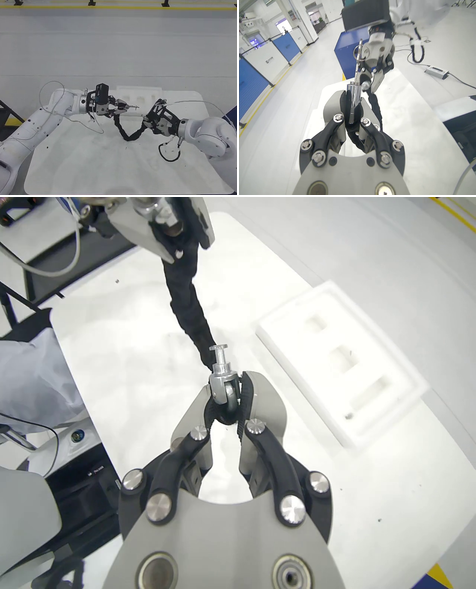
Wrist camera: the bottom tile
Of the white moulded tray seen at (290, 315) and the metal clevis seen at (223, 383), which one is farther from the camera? white moulded tray
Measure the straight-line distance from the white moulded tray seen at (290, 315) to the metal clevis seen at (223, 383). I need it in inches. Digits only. 13
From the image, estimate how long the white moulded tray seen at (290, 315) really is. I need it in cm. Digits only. 32
